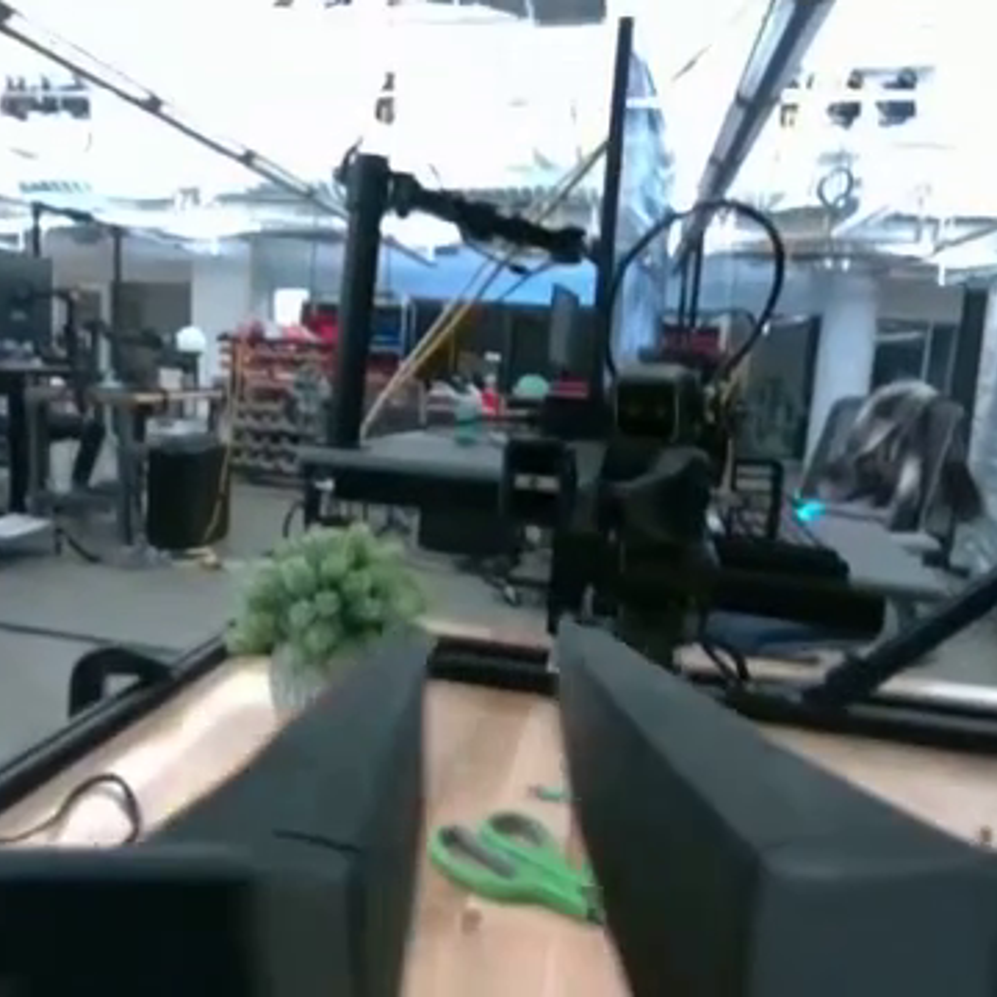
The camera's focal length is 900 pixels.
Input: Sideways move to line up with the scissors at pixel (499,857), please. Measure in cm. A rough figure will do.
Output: Right by 4 centimeters
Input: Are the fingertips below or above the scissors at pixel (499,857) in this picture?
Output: Above
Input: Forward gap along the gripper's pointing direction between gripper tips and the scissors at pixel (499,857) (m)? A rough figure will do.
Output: 0.31 meters
